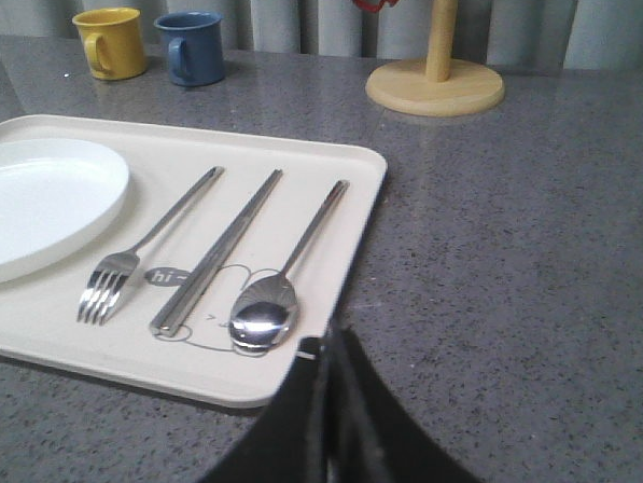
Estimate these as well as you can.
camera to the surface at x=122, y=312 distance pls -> 31.4 centimetres
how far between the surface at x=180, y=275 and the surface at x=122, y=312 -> 4.2 centimetres
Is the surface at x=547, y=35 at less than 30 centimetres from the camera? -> No
